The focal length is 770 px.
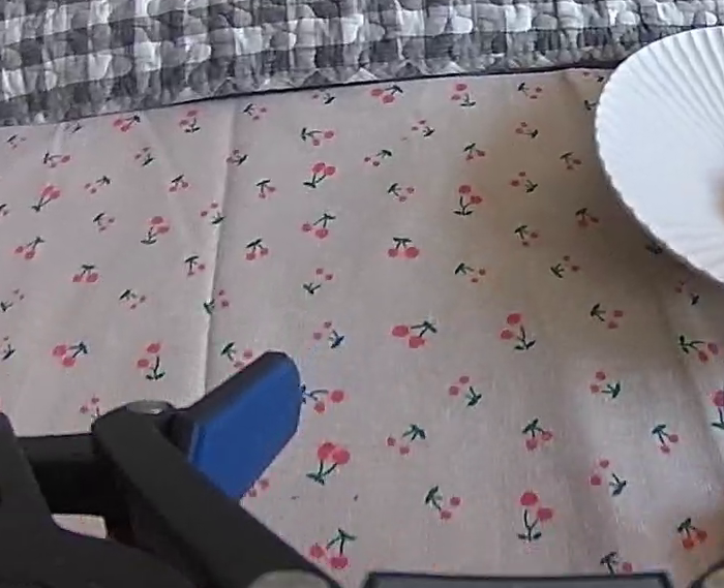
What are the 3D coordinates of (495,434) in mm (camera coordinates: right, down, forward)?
(49, 53, 285)

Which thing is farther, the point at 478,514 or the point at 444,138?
the point at 444,138

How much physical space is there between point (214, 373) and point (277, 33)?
0.205 m

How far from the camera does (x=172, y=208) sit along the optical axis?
381mm

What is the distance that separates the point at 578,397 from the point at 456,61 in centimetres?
21.5

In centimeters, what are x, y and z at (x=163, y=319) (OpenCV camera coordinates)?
(-8.8, 1.3, 33.6)

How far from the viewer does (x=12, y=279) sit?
359mm

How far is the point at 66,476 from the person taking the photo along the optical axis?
9.7cm

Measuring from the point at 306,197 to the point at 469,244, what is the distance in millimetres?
86

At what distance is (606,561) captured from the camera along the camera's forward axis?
9.62 inches

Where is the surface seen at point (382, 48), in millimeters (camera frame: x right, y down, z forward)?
(9, -136, 414)

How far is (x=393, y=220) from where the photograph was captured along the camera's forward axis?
359 millimetres

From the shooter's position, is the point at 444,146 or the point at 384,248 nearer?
the point at 384,248

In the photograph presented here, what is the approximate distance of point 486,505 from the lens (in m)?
0.267

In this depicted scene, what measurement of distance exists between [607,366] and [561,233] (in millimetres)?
75

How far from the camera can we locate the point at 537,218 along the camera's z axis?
349mm

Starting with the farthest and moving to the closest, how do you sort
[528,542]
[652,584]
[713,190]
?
1. [713,190]
2. [528,542]
3. [652,584]

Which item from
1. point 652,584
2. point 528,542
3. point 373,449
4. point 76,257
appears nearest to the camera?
point 652,584

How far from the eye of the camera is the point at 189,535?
7.6 centimetres

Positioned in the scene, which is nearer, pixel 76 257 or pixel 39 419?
pixel 39 419

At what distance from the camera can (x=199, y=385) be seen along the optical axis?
12.28 inches

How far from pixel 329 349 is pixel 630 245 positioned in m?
0.141

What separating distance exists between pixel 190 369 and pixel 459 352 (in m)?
0.111
